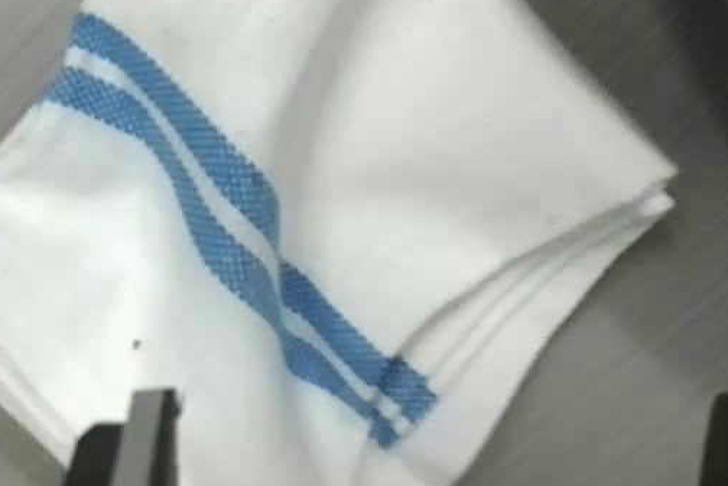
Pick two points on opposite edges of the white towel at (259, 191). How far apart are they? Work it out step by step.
Actual size: about 14.4 cm
Opposite edges: (68, 49), (518, 382)
Size in the image = sqrt((518 - 68)^2 + (382 - 49)^2) = 560 px
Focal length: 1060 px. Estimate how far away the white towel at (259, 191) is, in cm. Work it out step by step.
Depth = focal length * actual size / size in the image = 1060 * 14.4 / 560 = 27.3 cm
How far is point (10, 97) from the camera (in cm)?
27.4
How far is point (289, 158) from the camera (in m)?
0.260
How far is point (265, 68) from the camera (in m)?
0.251
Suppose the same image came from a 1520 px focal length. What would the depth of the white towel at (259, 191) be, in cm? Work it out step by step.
Depth = focal length * actual size / size in the image = 1520 * 14.4 / 560 = 39.1 cm
